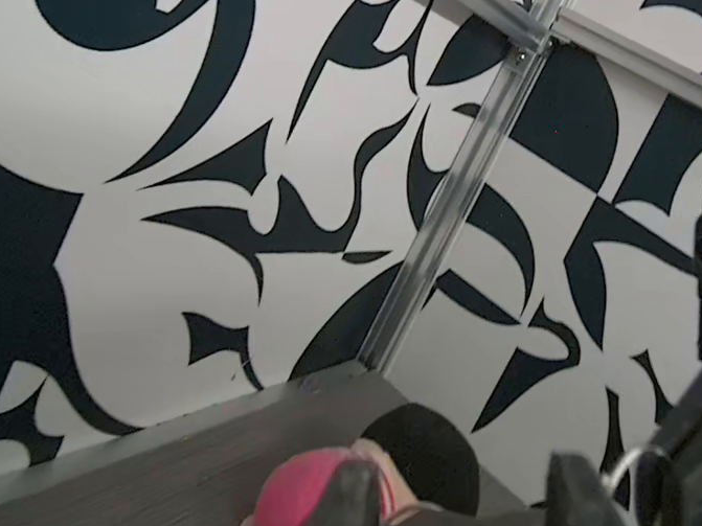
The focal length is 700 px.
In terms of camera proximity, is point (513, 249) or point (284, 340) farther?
point (513, 249)

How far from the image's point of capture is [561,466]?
3.64 inches

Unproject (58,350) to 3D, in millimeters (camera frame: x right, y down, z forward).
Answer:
(-191, 48, 529)

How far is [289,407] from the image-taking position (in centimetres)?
74.2

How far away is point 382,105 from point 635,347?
37.9 cm

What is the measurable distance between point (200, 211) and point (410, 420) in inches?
9.24

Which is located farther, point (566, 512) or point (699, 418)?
point (699, 418)

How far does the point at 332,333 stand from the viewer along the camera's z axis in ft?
2.742

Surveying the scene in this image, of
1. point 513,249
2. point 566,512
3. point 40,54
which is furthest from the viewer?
point 513,249

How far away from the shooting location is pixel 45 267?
18.90 inches

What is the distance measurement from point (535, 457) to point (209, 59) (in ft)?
1.906

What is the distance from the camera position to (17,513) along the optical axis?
50.1 cm

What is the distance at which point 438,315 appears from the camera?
0.899 m

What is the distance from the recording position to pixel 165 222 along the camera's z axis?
0.538 meters

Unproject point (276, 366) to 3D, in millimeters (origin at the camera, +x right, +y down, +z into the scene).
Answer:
(-68, 91, 774)

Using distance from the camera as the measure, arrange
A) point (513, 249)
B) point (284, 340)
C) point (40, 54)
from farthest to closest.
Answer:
point (513, 249), point (284, 340), point (40, 54)

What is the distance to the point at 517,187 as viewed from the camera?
2.743ft

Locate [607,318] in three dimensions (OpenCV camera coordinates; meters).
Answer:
(0.292, 0.056, 0.787)

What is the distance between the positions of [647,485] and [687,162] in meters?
0.683

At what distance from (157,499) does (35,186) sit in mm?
233

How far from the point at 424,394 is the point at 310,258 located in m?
0.280

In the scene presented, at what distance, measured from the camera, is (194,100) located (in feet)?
1.612
